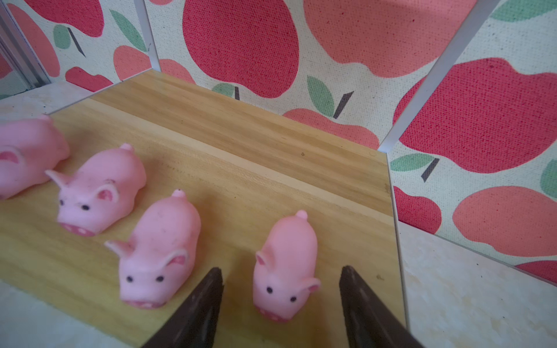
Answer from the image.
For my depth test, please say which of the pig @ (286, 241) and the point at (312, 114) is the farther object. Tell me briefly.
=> The point at (312, 114) is the more distant one.
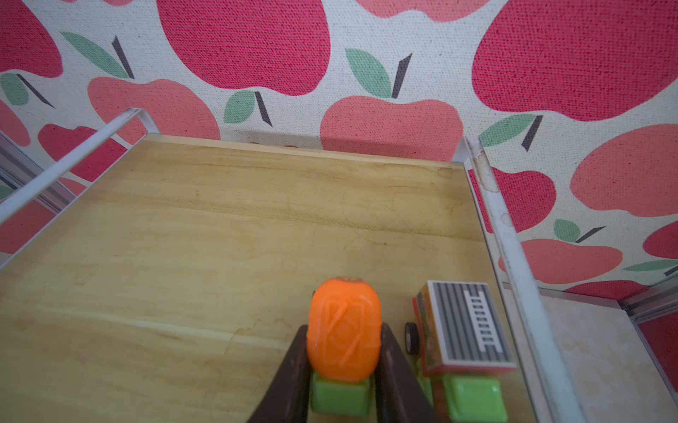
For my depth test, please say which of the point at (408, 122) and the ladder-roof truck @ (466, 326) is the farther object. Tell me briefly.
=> The point at (408, 122) is the more distant one.
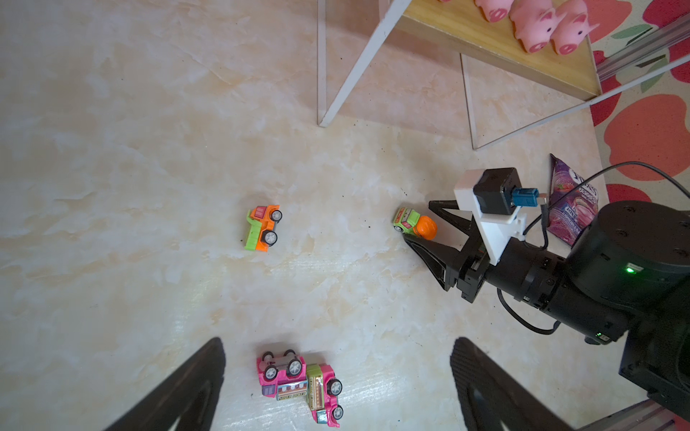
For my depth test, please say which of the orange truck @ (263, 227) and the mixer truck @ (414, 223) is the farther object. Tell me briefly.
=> The mixer truck is the more distant one.
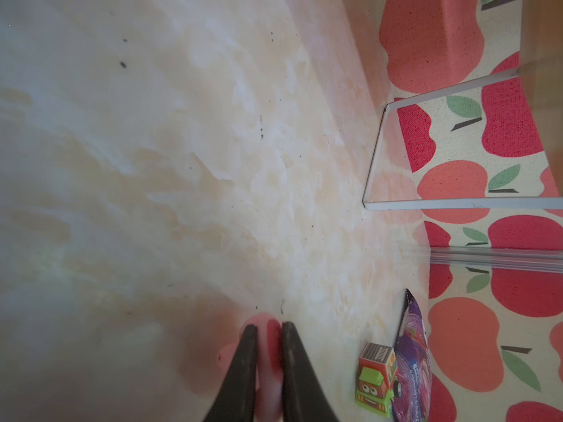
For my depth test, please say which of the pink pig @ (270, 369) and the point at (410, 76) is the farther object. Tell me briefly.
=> The point at (410, 76) is the more distant one.
